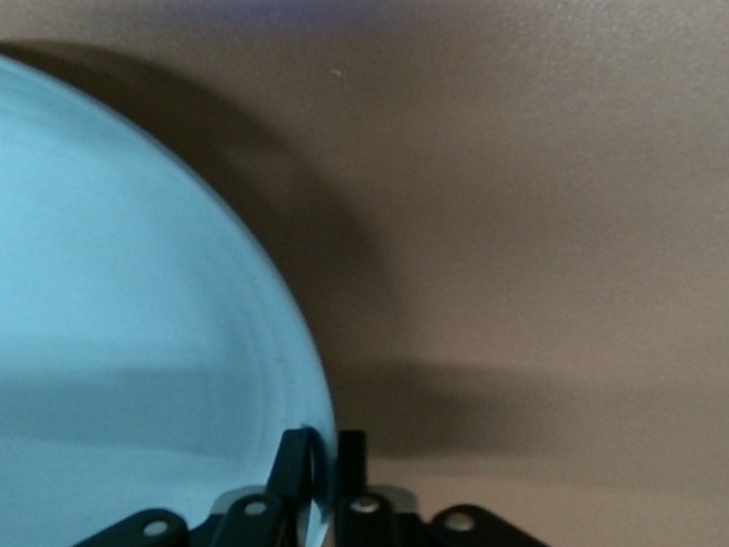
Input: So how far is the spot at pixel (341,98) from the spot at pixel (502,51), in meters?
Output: 0.038 m.
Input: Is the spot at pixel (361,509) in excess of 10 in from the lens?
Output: No.
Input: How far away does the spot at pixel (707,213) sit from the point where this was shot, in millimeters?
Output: 133 mm.
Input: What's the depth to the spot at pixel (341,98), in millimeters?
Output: 130 mm.
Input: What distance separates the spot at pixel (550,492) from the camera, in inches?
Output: 6.7 in.
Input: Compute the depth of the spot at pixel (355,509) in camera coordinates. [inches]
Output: 4.6 in.
